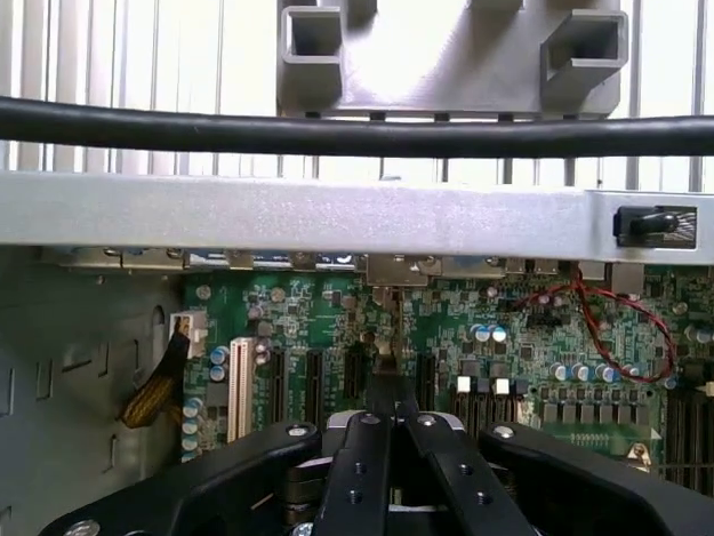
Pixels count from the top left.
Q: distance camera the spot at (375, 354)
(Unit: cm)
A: Approximately 25.1 centimeters.
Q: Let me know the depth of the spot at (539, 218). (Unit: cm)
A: The spot at (539, 218) sits about 10.2 centimeters away.
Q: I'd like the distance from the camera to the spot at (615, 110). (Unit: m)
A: Maybe 0.275 meters.
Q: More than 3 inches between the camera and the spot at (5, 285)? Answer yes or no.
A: Yes
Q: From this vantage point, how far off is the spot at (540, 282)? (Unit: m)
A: About 0.252 meters.
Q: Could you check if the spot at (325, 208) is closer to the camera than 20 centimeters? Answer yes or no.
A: Yes
